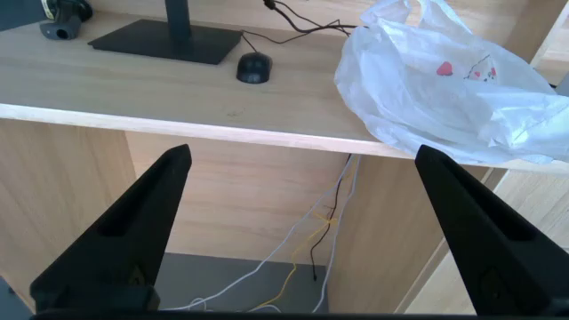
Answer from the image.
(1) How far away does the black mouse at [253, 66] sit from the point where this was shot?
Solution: approx. 412 mm
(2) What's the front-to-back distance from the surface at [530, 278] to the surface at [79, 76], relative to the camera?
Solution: approx. 310 mm
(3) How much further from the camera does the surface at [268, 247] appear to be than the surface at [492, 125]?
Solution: approx. 946 mm
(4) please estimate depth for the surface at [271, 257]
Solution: approx. 1173 mm
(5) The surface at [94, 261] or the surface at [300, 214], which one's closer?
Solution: the surface at [94, 261]
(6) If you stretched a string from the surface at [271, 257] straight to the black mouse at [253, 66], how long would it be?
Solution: approx. 915 mm
